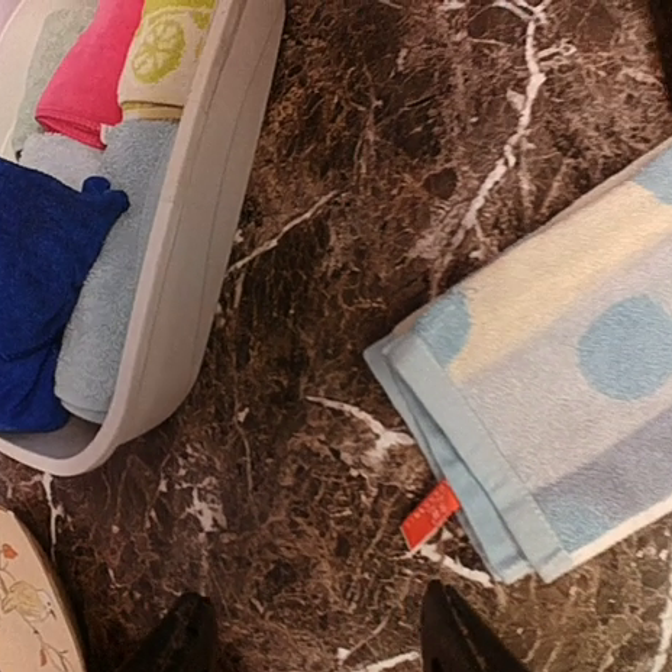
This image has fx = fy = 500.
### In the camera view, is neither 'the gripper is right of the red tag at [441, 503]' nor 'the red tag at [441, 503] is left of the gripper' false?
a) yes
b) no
b

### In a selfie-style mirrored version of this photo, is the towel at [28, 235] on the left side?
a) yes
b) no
b

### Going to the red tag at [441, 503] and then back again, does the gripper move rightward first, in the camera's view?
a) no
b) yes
b

